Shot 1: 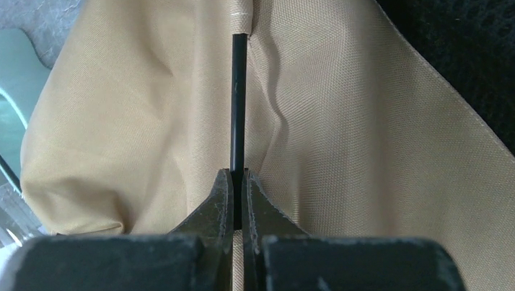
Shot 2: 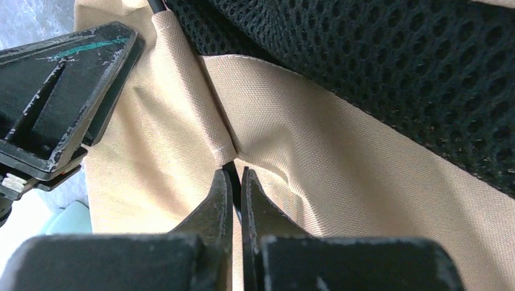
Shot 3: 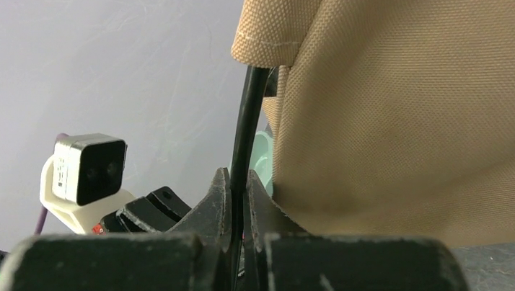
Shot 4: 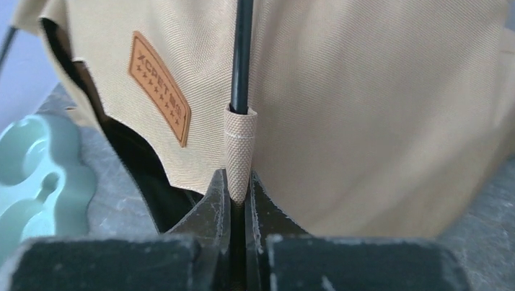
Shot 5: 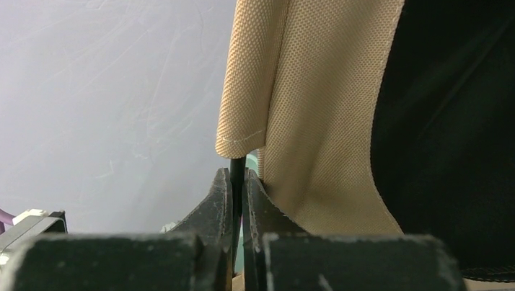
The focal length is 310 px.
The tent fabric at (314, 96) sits 11.6 centimetres from the camera.
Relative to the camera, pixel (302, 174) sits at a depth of 13.6 centimetres.
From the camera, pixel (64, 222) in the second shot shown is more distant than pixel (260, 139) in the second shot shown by 26.6 centimetres.
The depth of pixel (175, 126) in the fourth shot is 15.7 centimetres.
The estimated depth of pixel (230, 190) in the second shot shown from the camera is 11.7 centimetres.
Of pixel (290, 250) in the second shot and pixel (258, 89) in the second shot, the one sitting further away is pixel (258, 89) in the second shot.
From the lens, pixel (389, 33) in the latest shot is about 11.0 centimetres away.
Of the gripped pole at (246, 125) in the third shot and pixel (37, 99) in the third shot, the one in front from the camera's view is the gripped pole at (246, 125) in the third shot.
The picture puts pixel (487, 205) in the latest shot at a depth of 20.8 centimetres.
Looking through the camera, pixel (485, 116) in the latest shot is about 20.6 centimetres away.
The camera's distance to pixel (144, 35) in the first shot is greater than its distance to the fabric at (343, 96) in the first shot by 6.7 centimetres.
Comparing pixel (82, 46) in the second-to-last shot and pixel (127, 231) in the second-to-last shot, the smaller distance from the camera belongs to pixel (82, 46) in the second-to-last shot.
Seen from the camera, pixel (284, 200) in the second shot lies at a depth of 15.9 centimetres.
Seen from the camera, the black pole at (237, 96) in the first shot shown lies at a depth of 12.8 centimetres.
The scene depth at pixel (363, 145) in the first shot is 13.1 centimetres.
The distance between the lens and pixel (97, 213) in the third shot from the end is 19.7 centimetres.
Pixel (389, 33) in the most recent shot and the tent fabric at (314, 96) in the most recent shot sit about 3.3 centimetres from each other.
